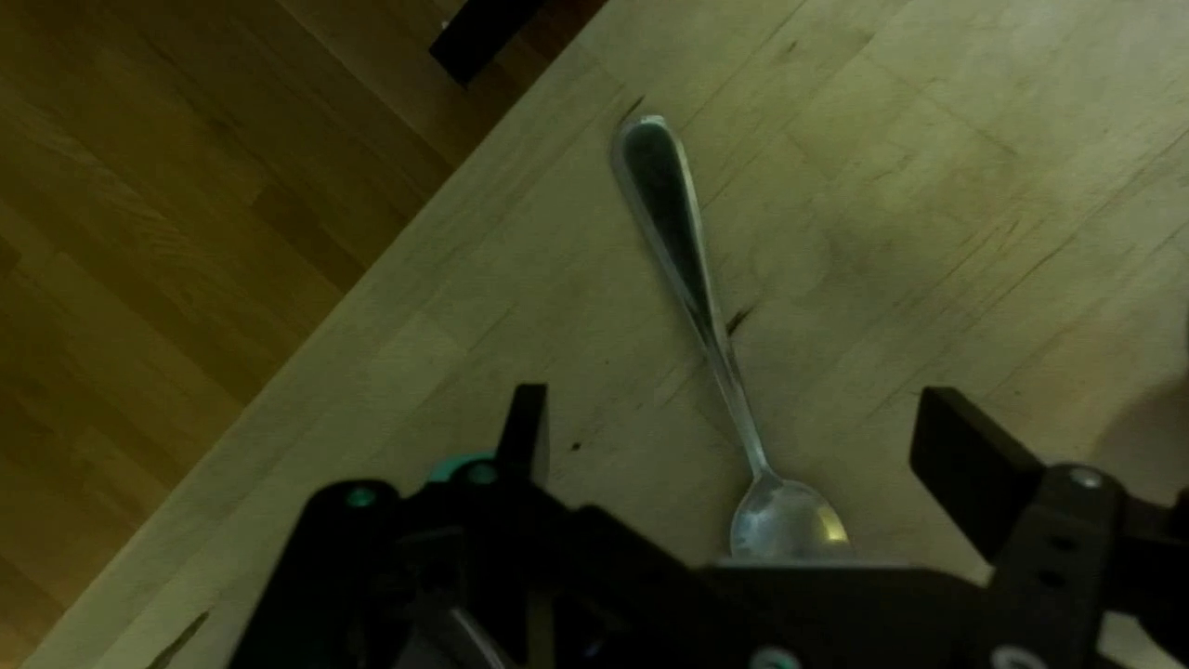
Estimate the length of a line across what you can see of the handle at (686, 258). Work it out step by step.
Real size: about 12.9 cm
Endpoints: (634, 121), (768, 473)
Apparent size = sqrt((768 - 634)^2 + (473 - 121)^2) = 377 px
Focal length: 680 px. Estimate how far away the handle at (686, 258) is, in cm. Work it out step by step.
Depth = focal length * real size / apparent size = 680 * 12.9 / 377 = 23.3 cm
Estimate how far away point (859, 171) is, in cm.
22.2
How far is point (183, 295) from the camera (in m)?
1.185
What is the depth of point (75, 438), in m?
1.255
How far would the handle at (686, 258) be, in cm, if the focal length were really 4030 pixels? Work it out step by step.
Depth = focal length * real size / apparent size = 4030 * 12.9 / 377 = 137.9 cm
